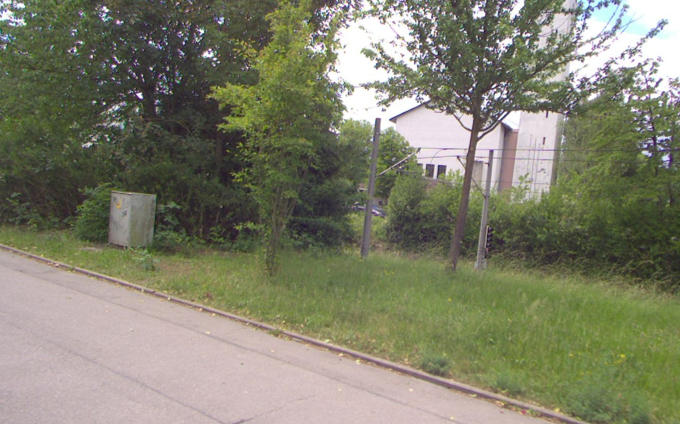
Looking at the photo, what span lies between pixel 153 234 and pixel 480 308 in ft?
23.0

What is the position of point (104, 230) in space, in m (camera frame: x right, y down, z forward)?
(-4.68, 0.37, 11.30)

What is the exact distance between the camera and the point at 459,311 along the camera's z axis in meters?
6.73

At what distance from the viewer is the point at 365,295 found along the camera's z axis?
7246 mm

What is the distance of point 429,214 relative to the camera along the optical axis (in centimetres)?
3640

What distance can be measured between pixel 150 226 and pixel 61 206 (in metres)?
3.02

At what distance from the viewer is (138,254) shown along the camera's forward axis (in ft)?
30.8

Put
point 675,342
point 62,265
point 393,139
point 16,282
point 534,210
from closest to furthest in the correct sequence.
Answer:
1. point 675,342
2. point 16,282
3. point 62,265
4. point 534,210
5. point 393,139

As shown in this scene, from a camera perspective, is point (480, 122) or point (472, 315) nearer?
point (472, 315)

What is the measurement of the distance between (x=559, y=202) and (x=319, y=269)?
25.2 m

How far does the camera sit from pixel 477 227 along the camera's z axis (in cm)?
3281

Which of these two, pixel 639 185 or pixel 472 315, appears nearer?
pixel 472 315

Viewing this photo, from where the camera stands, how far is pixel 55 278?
7.84m

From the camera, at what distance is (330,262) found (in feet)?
36.5

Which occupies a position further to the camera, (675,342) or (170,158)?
(170,158)

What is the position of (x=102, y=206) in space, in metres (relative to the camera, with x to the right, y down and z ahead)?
(-4.66, -0.10, 11.19)

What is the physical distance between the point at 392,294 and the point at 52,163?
338 inches

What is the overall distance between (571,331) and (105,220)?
920 cm

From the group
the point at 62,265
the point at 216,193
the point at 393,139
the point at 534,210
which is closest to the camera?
the point at 62,265

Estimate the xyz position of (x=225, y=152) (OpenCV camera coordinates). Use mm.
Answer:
(-3223, -1636, 15787)

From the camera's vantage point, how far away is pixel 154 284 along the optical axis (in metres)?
7.72

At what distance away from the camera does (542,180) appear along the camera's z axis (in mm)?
62639

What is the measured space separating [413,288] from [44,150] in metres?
9.13
